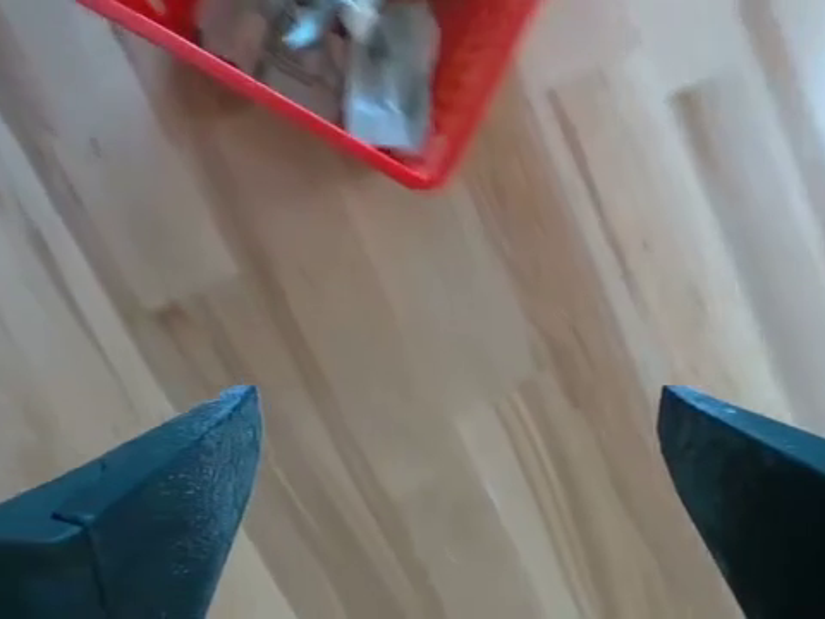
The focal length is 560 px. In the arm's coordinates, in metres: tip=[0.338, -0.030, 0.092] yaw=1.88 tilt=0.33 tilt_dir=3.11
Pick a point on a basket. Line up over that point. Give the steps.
Basket: at (480, 54)
Where the gripper would land: (412, 347)
Error right in the image ≈ 0.015 m
Error up in the image ≈ 0.092 m
Image right, in the arm's axes = (cos(yaw), sin(yaw)) = (cos(1.88), sin(1.88)) = (-0.304, 0.953)
Image up, in the arm's axes = (-sin(yaw), cos(yaw)) = (-0.953, -0.304)
Move = error right * image right + error up * image up = 0.015 * (-0.304, 0.953) + 0.092 * (-0.953, -0.304) = (-0.092, -0.014) m
Target = tip + move = (0.338, -0.030) + (-0.092, -0.014) = (0.246, -0.044) m
Length of the move = sqrt((-0.092)^2 + (-0.014)^2) = 0.093 m
Lined up already (within 0.02 m)? 0.093 >= 0.02, so no
